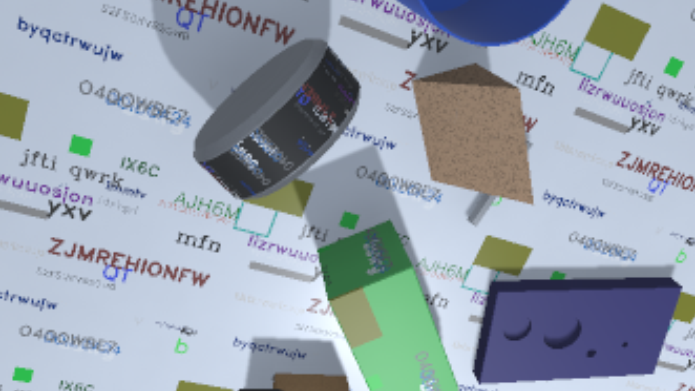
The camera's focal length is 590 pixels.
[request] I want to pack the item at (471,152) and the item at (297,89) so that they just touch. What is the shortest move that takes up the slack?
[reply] 0.05 m
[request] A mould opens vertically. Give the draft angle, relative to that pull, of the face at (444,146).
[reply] 33°
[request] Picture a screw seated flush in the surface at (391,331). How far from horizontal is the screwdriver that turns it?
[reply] 90°
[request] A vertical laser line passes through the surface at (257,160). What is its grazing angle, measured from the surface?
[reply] 72°
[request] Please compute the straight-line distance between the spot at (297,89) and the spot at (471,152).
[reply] 0.12 m
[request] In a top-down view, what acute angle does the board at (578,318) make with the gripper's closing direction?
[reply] 4°
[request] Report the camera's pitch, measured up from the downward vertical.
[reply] 26°
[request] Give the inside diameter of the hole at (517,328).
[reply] 0.02 m
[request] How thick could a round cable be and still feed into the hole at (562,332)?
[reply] 0.03 m
